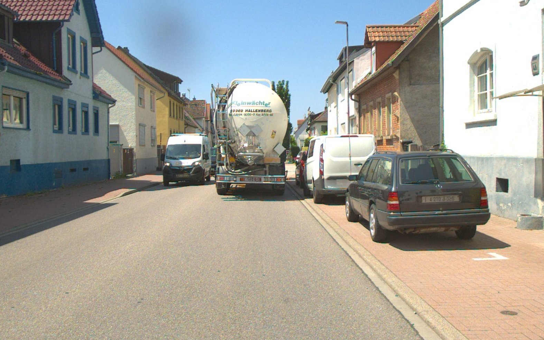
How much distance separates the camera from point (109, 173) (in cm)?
3184

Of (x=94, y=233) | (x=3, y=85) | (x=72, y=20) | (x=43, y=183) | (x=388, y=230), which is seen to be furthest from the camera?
(x=72, y=20)

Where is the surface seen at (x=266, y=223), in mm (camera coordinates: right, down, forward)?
(-123, 1135, 12621)

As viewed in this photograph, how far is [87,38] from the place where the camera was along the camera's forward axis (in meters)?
28.1

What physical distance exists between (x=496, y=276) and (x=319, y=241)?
3.59m

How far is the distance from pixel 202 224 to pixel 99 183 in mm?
17011

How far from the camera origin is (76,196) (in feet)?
66.8

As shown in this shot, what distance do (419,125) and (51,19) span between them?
51.8ft

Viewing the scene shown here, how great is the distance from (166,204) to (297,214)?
4.81m

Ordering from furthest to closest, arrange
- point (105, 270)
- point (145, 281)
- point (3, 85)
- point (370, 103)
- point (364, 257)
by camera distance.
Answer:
point (370, 103)
point (3, 85)
point (364, 257)
point (105, 270)
point (145, 281)

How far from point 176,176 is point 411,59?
12694 mm

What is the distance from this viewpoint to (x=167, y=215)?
1399 centimetres

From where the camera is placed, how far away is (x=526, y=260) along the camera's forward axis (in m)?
7.60

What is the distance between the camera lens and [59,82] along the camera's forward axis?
2303 cm

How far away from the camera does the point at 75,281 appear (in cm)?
675

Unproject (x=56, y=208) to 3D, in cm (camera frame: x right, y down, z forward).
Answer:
(-624, 107, 1624)

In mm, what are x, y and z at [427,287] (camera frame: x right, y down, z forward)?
(1752, 1262, 6366)

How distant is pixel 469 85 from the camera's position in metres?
14.0

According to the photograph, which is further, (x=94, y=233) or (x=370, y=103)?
(x=370, y=103)

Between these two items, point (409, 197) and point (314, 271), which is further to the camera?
point (409, 197)

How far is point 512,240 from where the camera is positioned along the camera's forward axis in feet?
30.2

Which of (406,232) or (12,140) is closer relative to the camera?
(406,232)

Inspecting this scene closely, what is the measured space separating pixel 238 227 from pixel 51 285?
5.28 metres
